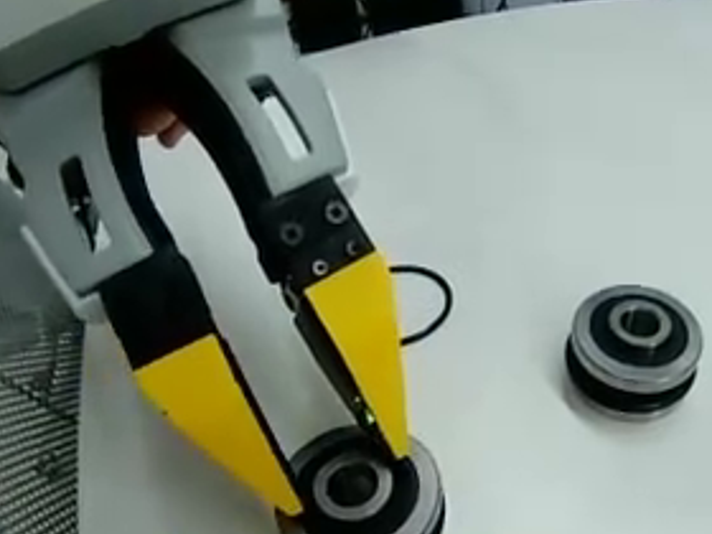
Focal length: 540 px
| the wheel at column 359, row 499 vs the spot at pixel column 115, row 410 nearer camera | The wheel at column 359, row 499. |
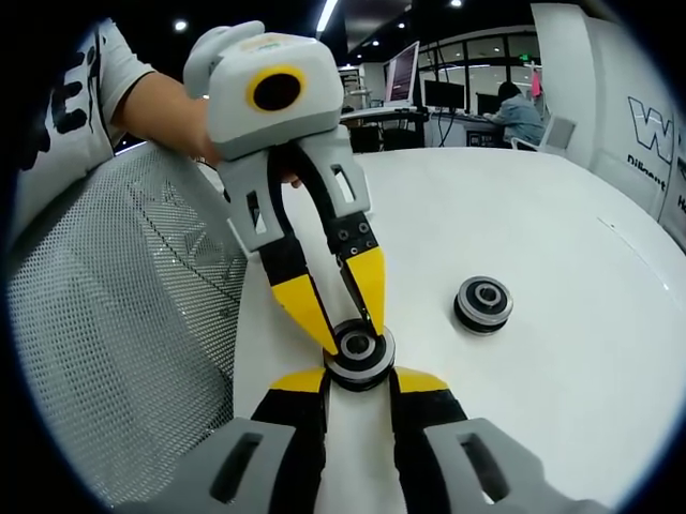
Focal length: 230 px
| the wheel at column 359, row 357 vs the spot at pixel column 490, row 154 nearer camera | The wheel at column 359, row 357. |
